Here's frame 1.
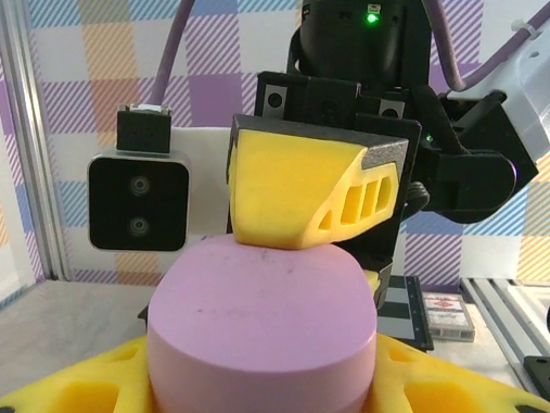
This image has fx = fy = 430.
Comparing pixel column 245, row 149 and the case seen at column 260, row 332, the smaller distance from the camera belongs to the case seen at column 260, row 332.
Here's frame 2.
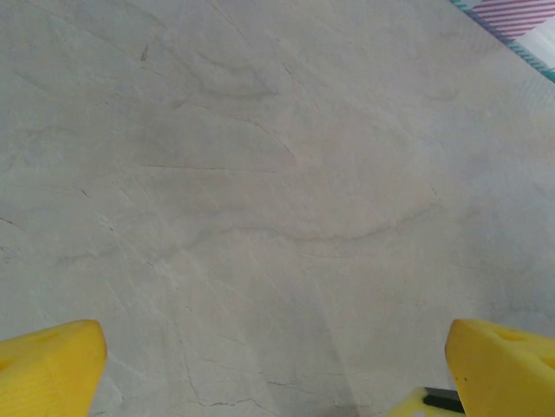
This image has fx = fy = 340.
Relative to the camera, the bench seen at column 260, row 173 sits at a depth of twenty-seven centimetres.
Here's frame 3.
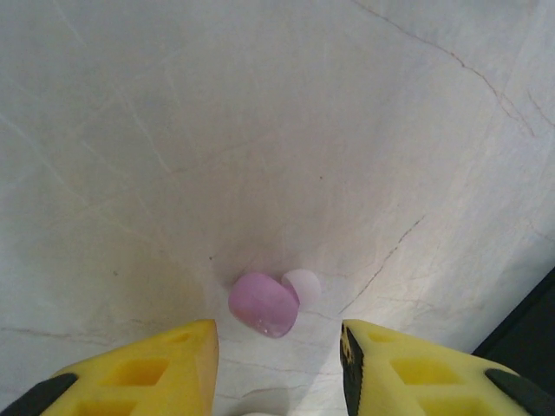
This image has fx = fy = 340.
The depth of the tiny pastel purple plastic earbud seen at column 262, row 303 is nine centimetres.
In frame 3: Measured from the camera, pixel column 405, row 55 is eight centimetres away.
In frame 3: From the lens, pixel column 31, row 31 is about five centimetres away.
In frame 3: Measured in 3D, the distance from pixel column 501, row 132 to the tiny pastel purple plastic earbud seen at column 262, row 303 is ten centimetres.
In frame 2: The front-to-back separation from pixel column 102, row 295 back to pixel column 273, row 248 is five centimetres.
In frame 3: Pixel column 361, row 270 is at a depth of twelve centimetres.
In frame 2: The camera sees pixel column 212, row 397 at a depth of twenty-two centimetres.
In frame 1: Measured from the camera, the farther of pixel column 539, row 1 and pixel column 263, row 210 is pixel column 539, row 1.
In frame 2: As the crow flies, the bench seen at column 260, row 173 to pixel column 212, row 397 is sixteen centimetres.
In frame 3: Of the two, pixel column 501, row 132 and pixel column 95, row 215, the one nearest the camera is pixel column 95, row 215.
